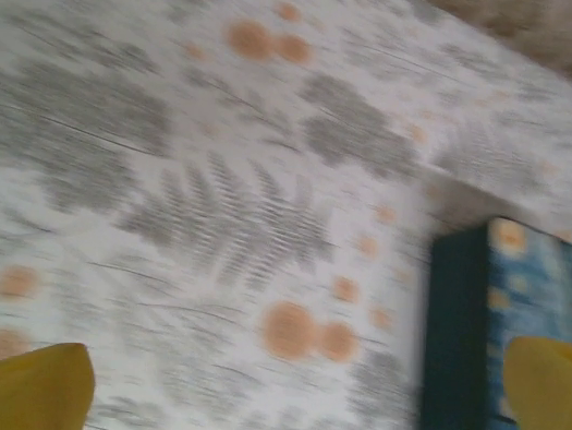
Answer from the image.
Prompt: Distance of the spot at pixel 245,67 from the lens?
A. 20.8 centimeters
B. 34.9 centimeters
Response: B

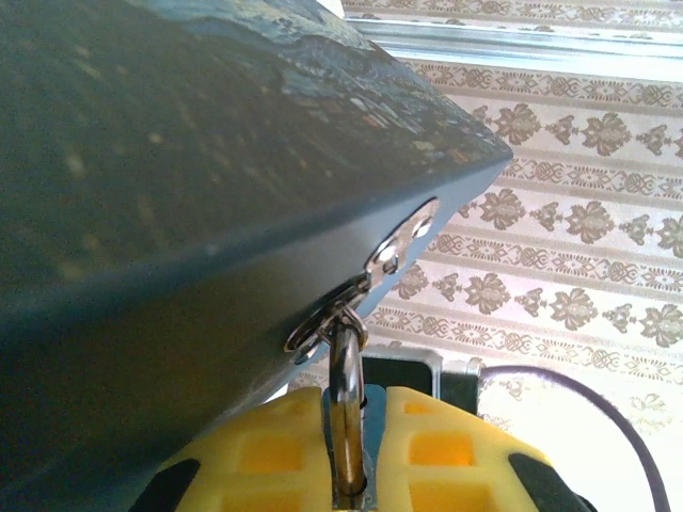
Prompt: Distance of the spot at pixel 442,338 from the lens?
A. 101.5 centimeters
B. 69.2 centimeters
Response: B

